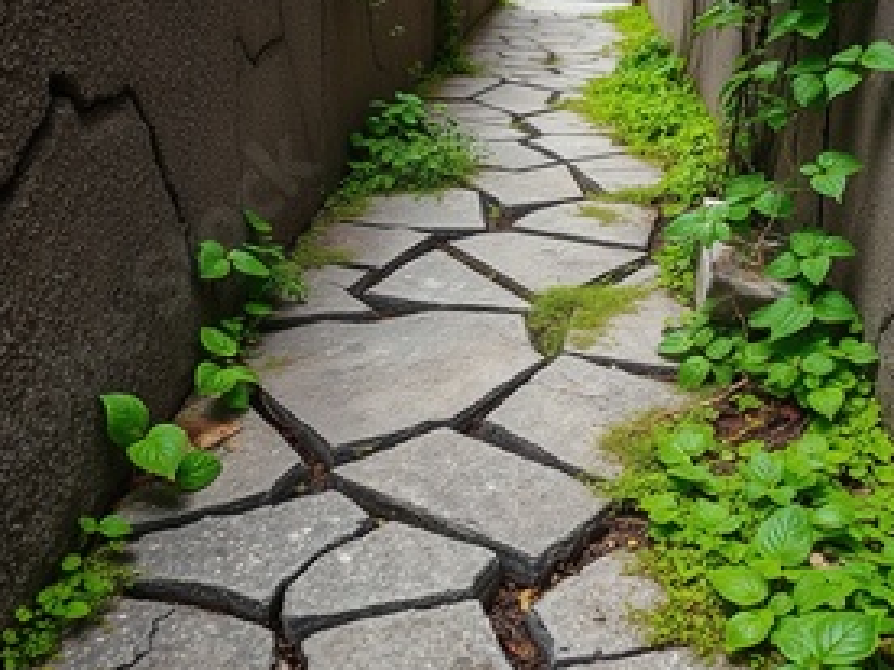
Q1. I'd like the distance from the camera to the irregular stone slab at <393, 370>. In m, please.
A1. 1.6 meters.

Q2. What's the z-distance of pixel <814, 347> from the camera (m)?
A2. 1.5 meters.

Q3. Give the 3D distance separating pixel <856, 409> and the irregular stone slab at <393, 370>. In m, please.
A3. 0.7 meters.

Q4. Hey, which is nearer the camera, pixel <163, 538> or pixel <856, 409>?
A4. Pixel <163, 538>.

Q5. How far is pixel <98, 558> from me, looking through this camera (m)?
A5. 1.2 meters.

Q6. how far is it pixel <163, 538> to pixel <814, 347>
In m, please.
A6. 0.9 meters.

